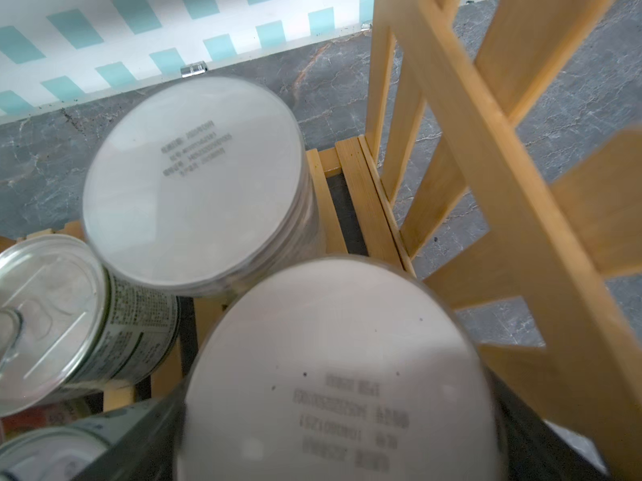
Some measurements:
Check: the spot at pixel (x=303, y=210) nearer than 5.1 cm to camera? nope
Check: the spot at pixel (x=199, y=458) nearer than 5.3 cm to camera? nope
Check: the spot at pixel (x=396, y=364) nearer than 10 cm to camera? yep
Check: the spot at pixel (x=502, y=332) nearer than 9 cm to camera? nope
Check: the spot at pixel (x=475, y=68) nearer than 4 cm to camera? nope
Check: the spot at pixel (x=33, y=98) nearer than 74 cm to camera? yep
